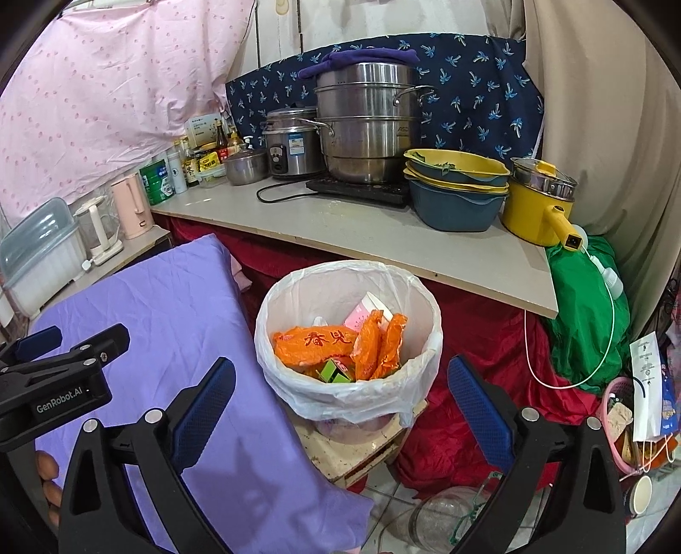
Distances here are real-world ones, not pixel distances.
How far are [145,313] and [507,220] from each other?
0.791m

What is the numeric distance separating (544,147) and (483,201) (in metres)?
0.363

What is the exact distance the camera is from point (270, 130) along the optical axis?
77.0 cm

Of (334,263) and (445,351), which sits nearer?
(334,263)

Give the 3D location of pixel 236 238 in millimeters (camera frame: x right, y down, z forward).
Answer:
(-317, -143, 734)

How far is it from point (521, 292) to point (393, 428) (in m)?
0.348

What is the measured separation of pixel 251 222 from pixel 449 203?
1.453 feet

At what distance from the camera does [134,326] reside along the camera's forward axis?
1.218ft

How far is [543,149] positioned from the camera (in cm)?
48.9

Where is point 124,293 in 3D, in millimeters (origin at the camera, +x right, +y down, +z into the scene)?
(-495, 17, 450)

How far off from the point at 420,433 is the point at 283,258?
0.658 meters

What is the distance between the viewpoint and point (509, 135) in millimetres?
547

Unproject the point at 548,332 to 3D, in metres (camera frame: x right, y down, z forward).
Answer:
(0.472, 0.105, 0.461)

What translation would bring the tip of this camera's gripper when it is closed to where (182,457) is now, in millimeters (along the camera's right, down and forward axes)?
(-49, 15, -73)

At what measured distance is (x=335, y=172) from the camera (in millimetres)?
656

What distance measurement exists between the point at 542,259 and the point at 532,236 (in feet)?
0.226

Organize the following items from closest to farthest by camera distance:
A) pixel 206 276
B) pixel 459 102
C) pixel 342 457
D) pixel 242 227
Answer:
pixel 342 457, pixel 206 276, pixel 242 227, pixel 459 102

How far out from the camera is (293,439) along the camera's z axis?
251mm

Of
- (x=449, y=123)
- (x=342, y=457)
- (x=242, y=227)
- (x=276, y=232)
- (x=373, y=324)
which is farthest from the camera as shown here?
(x=449, y=123)

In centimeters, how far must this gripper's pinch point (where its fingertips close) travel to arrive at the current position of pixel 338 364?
19.6

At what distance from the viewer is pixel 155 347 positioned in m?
0.335

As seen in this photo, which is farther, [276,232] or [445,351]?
[445,351]

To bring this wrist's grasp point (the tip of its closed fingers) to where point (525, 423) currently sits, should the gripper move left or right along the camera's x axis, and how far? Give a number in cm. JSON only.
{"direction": "right", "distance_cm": 5.4}

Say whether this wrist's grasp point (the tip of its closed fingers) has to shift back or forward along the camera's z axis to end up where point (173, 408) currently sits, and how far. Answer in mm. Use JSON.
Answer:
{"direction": "back", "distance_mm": 61}

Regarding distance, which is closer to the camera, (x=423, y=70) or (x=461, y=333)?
(x=461, y=333)

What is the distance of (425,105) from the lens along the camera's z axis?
735 millimetres

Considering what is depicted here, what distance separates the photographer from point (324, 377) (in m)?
0.310
